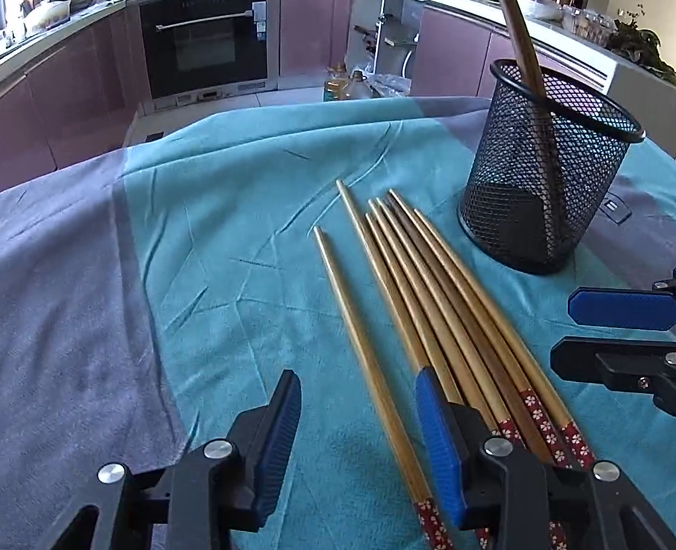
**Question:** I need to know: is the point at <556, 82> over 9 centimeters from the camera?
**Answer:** Yes.

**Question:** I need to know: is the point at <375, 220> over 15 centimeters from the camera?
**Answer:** Yes.

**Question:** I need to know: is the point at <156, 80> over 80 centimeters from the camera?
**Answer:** Yes.

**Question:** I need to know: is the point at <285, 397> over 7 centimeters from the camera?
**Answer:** Yes.

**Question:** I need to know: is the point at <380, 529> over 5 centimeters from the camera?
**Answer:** Yes.

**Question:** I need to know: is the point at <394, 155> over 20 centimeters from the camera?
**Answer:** Yes.

